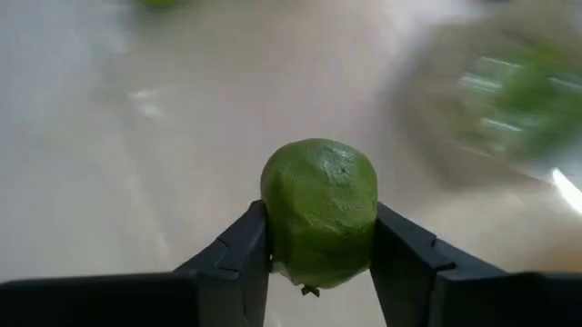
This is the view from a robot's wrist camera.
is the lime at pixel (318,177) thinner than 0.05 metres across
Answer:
yes
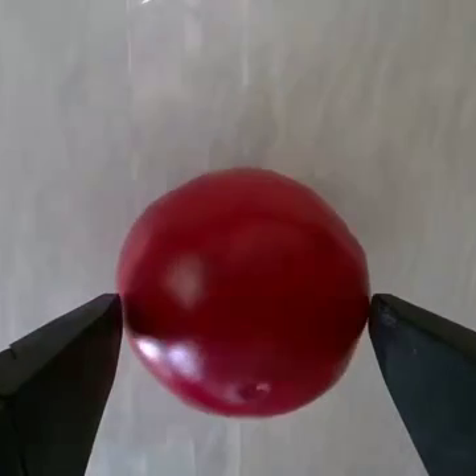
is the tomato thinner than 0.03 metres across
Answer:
no
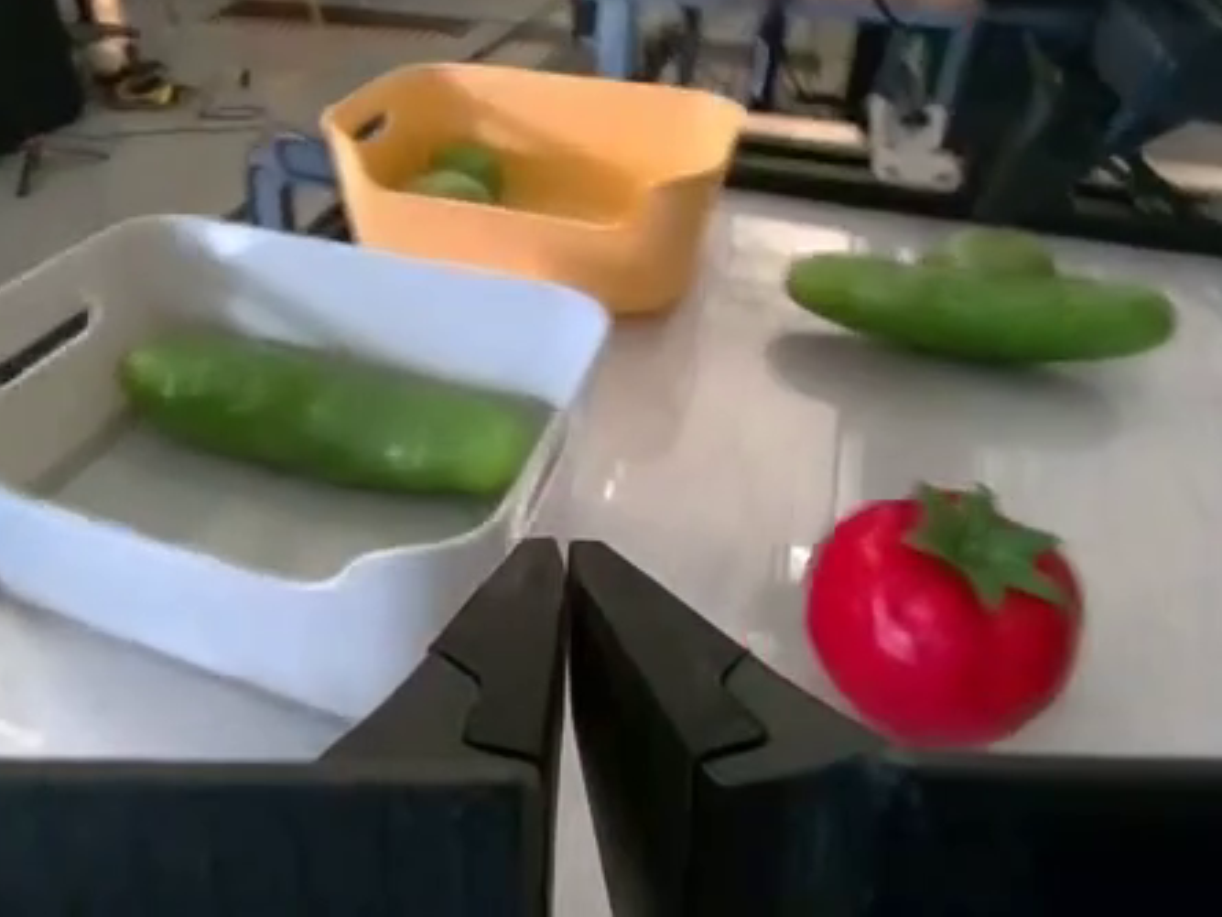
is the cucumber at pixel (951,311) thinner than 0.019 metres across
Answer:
no
